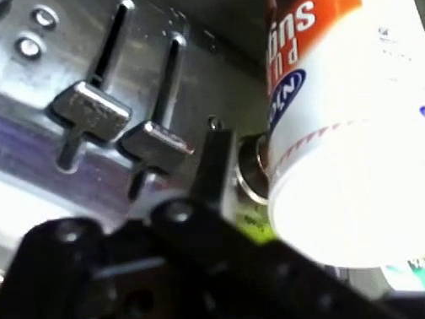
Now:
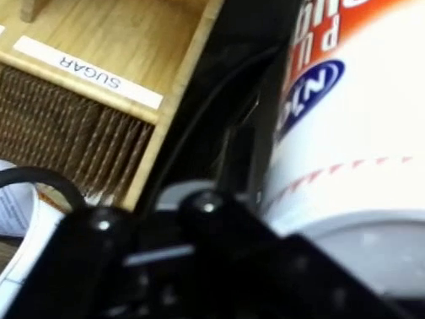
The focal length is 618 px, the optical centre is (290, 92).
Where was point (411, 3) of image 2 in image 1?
moved
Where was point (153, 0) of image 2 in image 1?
out of view
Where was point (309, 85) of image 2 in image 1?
moved
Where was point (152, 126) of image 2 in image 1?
out of view
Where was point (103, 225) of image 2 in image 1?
on the gripper
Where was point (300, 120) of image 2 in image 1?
moved
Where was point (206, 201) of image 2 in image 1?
on the gripper
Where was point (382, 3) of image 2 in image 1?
moved
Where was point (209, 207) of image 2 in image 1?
on the gripper
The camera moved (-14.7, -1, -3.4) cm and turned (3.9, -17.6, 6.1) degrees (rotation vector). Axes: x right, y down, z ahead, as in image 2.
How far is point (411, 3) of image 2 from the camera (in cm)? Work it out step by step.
Same point in image 1: it moved, so can't triangulate
Depth by eye ≈ 17.4 cm
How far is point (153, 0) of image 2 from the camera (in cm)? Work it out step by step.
Same point in image 1: out of view, so can't triangulate
Depth by eye ≈ 41.5 cm
